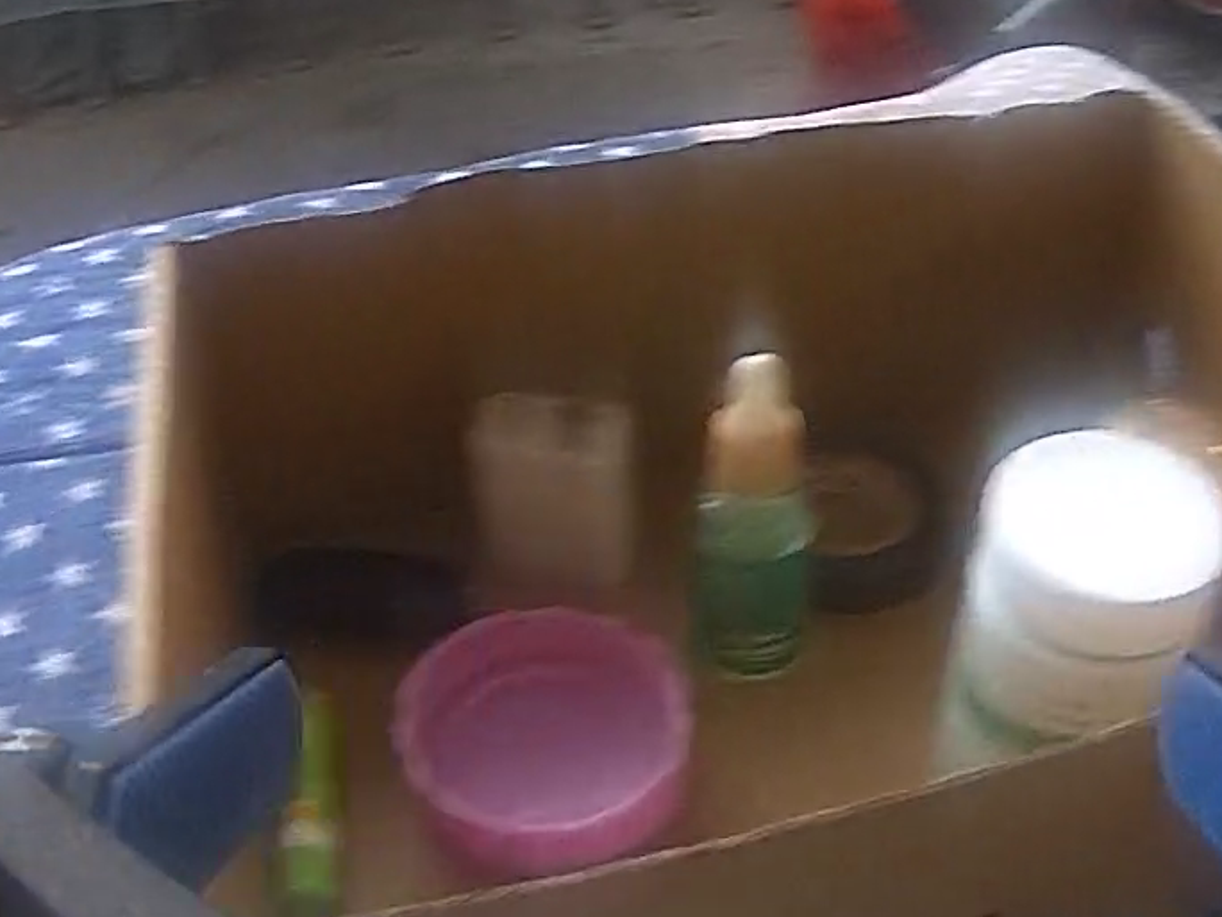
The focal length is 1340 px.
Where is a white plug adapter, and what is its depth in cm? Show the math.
Pixel: (551, 492)
Endpoints: (472, 502), (634, 496)
Size in the image = √((634 - 472)² + (502 - 496)²) = 162 px
Physical size ≈ 4.9 cm
Distance from the camera = focal length × physical size / size in the image = 1340 × 4.9 / 162 = 40.5 cm
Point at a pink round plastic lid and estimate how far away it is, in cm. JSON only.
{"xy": [542, 742], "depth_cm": 33.7}
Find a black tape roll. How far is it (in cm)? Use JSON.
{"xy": [872, 537], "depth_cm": 40.4}
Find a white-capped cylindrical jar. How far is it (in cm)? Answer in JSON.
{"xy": [1096, 581], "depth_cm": 25.2}
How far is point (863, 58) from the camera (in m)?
1.704
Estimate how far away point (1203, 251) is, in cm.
41.0
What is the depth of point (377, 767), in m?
0.336
